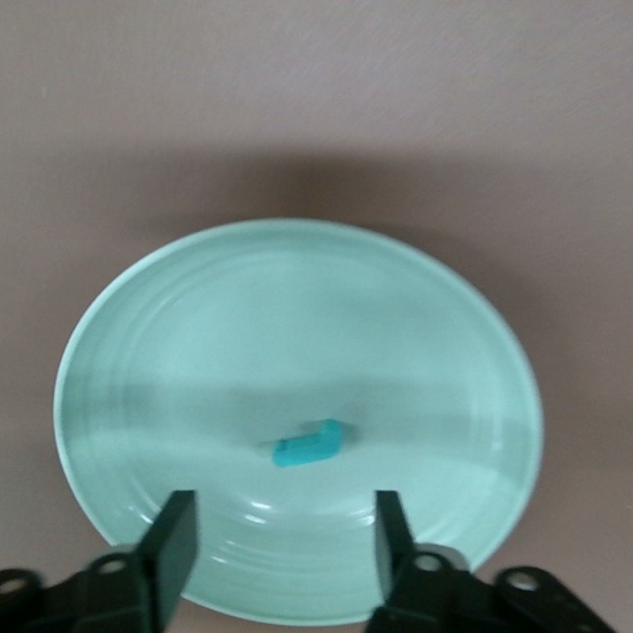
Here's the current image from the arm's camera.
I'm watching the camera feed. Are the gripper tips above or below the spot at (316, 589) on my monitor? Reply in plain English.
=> The gripper tips appear above the spot at (316, 589) in the picture.
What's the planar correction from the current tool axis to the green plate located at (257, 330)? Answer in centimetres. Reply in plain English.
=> In the gripper's frame, pointing the fingers straight at the green plate located at (257, 330) calls for a shift of 1.4 centimetres left and 5.5 centimetres up.
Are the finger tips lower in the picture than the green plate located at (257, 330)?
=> Yes.
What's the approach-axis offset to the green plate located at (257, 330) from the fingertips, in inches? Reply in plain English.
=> Along where the gripper points, the separation between its tips and the green plate located at (257, 330) is 2.1 inches.
